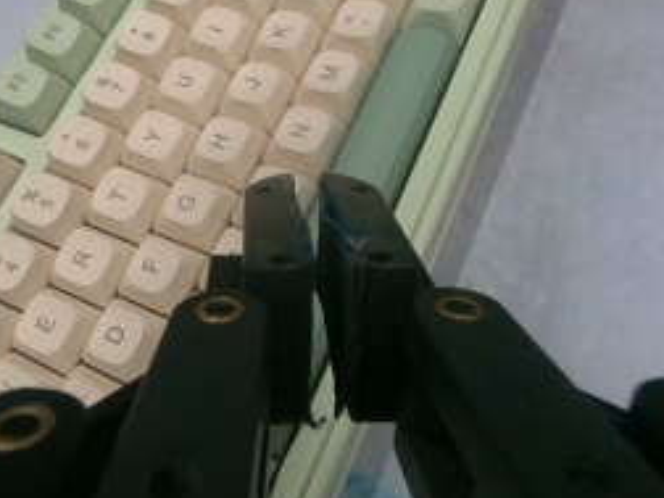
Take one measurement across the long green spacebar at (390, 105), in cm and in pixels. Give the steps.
True size: about 1.7 cm
Endpoints: (368, 96), (428, 123)
Apparent size = sqrt((428 - 368)^2 + (123 - 96)^2) = 66 px
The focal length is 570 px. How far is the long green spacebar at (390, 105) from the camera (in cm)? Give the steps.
Distance = focal length * true size / apparent size = 570 * 1.7 / 66 = 14.7 cm
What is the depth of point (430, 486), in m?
0.074
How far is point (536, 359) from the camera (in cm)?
6.8
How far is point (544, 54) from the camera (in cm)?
17.4
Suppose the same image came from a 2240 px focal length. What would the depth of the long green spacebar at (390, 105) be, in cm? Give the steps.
Distance = focal length * true size / apparent size = 2240 * 1.7 / 66 = 57.7 cm
